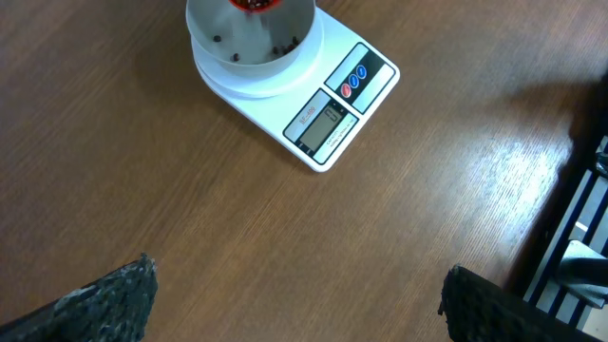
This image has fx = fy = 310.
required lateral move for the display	right
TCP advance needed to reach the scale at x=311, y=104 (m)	0.260
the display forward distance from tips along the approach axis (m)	0.251
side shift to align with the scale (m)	0.007 to the right
